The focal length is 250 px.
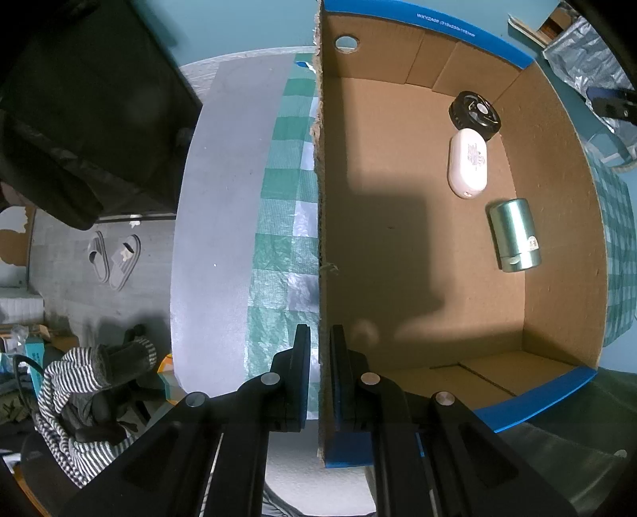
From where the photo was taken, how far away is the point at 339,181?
195mm

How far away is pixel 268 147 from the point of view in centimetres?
20.1

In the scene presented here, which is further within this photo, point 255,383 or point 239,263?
point 239,263

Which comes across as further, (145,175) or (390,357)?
(145,175)

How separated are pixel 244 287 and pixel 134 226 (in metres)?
1.10

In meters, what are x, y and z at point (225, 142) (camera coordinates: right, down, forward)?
(-0.089, -0.122, 0.203)

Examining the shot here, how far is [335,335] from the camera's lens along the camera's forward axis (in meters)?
0.11

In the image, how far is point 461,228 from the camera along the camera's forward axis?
0.19 metres

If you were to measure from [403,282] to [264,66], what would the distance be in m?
0.28

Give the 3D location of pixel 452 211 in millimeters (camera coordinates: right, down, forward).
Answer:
(123, -51, 194)

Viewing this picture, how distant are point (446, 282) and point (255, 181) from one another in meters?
0.19

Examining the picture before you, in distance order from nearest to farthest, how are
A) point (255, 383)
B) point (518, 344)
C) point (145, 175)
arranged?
point (255, 383) → point (518, 344) → point (145, 175)

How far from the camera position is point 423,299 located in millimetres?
189

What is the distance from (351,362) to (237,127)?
22.8 centimetres

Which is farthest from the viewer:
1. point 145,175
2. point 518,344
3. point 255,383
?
point 145,175

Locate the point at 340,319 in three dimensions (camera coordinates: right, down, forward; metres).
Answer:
(0.018, 0.040, 0.188)

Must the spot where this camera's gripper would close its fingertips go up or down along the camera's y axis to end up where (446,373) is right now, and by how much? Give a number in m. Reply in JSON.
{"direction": "down", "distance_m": 0.053}

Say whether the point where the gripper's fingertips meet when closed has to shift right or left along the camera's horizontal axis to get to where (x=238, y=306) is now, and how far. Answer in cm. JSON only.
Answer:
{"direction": "left", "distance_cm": 6.4}

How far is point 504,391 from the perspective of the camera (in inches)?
4.55

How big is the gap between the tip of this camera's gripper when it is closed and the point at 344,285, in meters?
0.07

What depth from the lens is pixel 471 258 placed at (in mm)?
191

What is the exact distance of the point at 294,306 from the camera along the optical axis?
0.626 ft

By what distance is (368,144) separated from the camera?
0.650 feet

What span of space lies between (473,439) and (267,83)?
12.46 inches

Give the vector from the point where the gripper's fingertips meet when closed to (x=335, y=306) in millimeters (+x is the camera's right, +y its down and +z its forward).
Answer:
(15, -4, 58)

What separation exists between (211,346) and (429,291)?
0.631 feet
